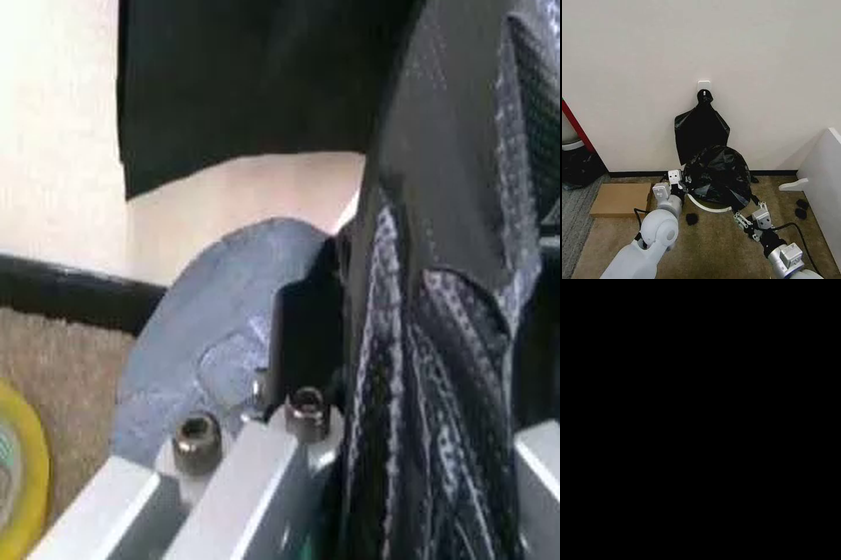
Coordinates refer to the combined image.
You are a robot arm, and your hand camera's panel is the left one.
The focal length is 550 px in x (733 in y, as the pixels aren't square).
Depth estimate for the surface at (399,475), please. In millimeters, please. That's 86 mm.
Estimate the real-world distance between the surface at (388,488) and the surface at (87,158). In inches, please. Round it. Best guess: 14 in.
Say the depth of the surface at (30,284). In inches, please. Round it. I'd say 19 in.
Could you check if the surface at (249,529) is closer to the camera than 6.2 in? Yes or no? yes
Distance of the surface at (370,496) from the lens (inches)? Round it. Maybe 3 in.
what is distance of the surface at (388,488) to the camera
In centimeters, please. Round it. Roughly 9 cm from the viewpoint.
